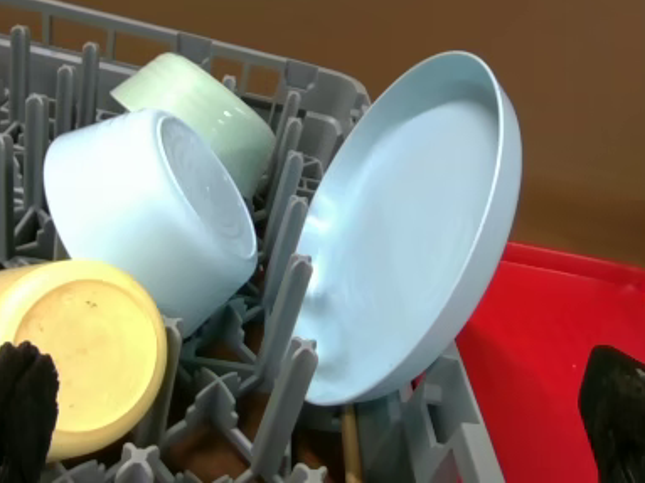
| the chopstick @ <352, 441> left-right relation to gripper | Right |
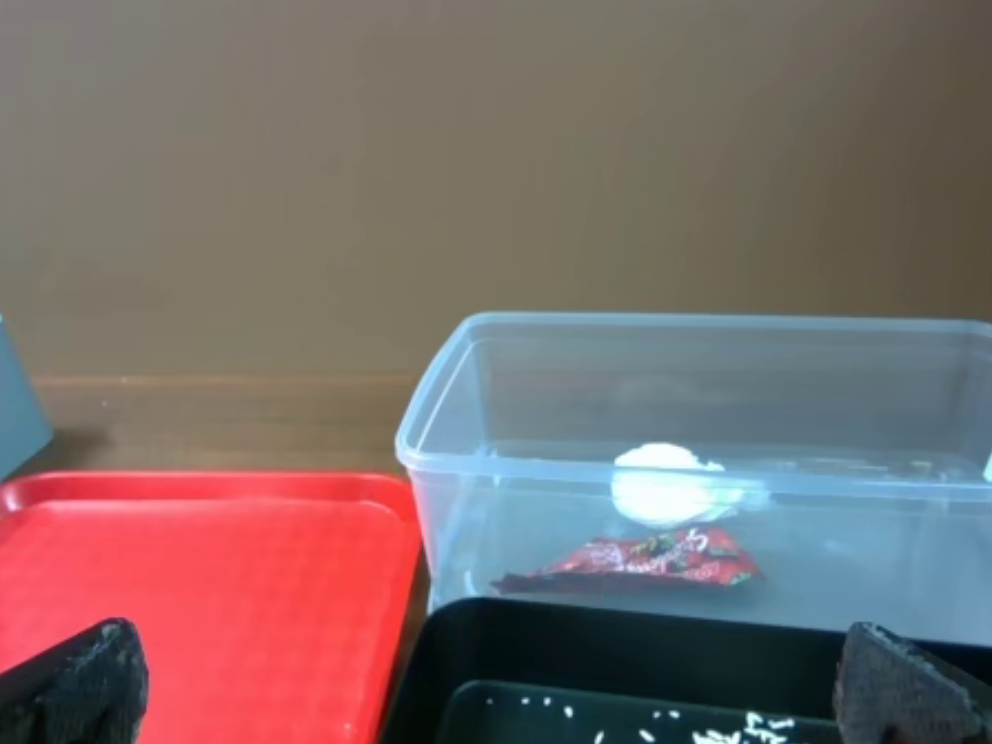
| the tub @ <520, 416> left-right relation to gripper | Right |
